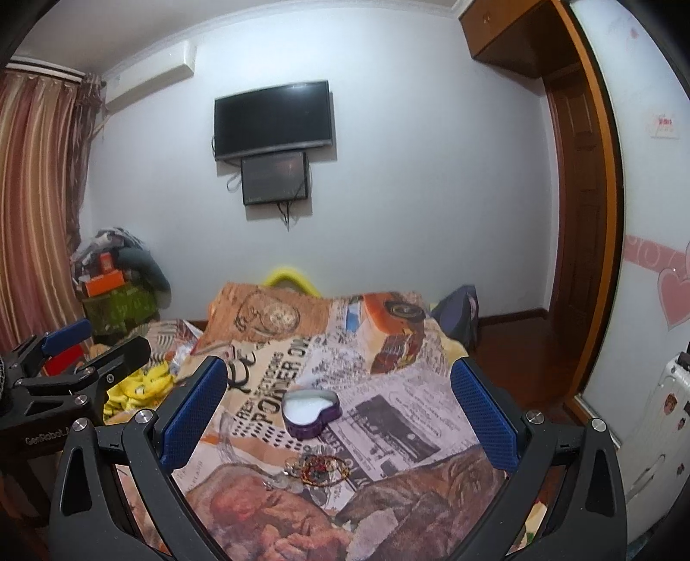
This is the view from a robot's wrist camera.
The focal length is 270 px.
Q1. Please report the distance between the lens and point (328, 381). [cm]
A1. 51.0 centimeters

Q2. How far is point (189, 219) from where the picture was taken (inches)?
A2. 60.7 inches

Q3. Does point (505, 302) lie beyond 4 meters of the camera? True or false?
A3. False

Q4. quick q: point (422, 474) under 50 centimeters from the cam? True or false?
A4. True

